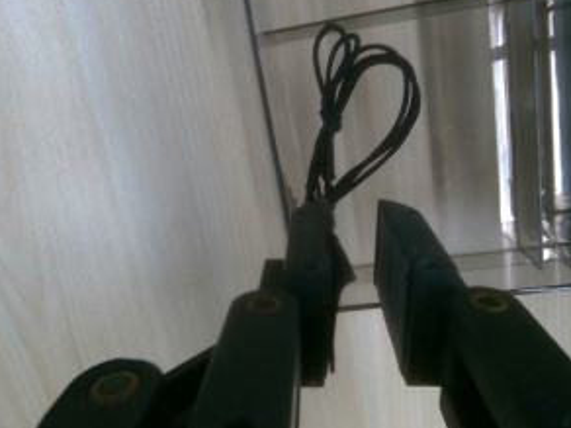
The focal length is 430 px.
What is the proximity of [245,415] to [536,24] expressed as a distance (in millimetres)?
160

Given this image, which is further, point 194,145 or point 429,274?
point 194,145

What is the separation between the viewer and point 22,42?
0.157 metres

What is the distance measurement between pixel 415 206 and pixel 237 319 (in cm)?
11.6

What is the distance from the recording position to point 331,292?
0.250ft

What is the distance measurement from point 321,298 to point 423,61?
0.112m

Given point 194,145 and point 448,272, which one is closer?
point 448,272

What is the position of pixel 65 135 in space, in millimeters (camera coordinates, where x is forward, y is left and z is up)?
(166, 83, 30)

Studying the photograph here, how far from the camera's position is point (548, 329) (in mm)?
176

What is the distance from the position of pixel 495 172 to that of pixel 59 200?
0.171 meters

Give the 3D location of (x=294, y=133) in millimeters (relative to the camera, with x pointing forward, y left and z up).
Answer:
(160, -4, 30)

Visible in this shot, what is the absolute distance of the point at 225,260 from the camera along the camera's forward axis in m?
0.176

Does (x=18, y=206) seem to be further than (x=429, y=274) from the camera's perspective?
Yes

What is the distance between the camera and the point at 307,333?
73mm

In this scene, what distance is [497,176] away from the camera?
0.520 ft

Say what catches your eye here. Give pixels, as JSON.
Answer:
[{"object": "looped black cord", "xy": [360, 110]}]

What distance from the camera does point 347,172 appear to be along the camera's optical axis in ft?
0.517

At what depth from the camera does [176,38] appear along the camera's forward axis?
6.04 inches
